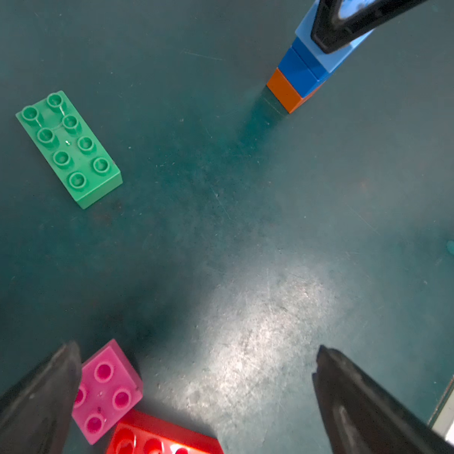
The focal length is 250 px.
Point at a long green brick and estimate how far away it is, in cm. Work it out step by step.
Location: (87, 171)
Opposite edges: (48, 162), (92, 132)
Apparent size = sqrt((92 - 48)^2 + (162 - 132)^2) = 53 px
Actual size: about 3.1 cm
Depth = focal length * actual size / apparent size = 250 * 3.1 / 53 = 14.6 cm
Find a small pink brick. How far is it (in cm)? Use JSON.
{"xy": [112, 386], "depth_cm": 13.2}
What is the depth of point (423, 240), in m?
0.213
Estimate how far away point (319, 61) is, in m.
0.166
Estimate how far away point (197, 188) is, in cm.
18.2
